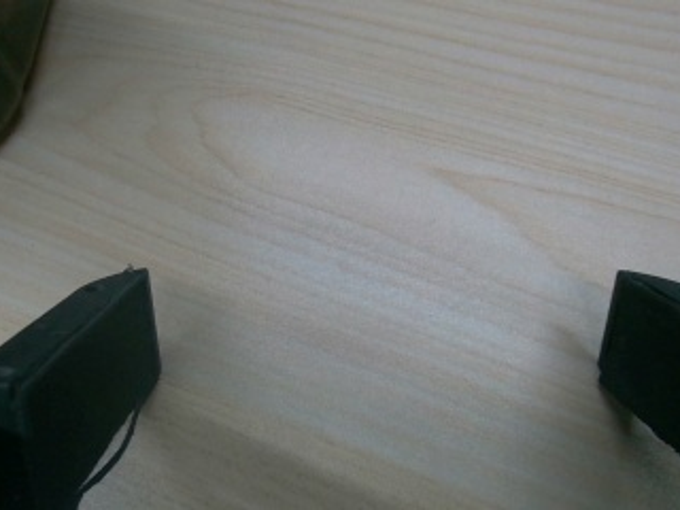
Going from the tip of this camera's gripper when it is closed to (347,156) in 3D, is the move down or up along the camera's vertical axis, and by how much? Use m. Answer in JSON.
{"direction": "up", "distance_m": 0.033}

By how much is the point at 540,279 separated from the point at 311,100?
0.079 metres

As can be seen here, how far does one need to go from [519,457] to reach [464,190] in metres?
0.063

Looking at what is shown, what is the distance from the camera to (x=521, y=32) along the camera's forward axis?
14.7cm

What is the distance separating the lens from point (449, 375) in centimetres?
9.8

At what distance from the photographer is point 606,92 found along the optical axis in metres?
0.135

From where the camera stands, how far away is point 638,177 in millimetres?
121

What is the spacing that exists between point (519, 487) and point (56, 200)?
12.6 centimetres

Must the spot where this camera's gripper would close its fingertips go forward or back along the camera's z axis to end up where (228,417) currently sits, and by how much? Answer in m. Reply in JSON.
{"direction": "back", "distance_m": 0.018}

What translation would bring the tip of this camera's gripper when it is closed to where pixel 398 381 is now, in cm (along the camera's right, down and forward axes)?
(0.5, 2.0, -1.5)

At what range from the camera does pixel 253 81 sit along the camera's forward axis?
13.7 centimetres

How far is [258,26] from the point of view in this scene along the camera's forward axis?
148mm

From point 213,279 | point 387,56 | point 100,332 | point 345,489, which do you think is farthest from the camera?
point 387,56

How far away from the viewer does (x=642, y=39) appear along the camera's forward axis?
0.145 m

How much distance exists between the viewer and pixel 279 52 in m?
0.143

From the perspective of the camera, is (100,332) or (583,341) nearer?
(100,332)

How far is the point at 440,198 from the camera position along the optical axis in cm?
11.8

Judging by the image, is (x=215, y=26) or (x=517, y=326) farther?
(x=215, y=26)

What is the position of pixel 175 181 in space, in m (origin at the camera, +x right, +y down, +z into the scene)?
(-0.043, -0.019, 0.121)

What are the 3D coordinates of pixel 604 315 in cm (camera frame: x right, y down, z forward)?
(5.9, 1.4, 10.4)

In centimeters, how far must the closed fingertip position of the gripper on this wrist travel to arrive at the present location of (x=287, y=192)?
3.2

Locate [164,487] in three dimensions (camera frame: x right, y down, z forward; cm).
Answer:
(-3.4, 4.5, 8.8)

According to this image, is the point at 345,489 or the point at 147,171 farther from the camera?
the point at 147,171

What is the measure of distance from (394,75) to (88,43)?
0.098 meters

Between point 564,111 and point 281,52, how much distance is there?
8.6 centimetres

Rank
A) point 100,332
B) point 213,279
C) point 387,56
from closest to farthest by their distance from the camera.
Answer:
point 100,332 → point 213,279 → point 387,56

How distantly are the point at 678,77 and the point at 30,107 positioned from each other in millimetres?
192
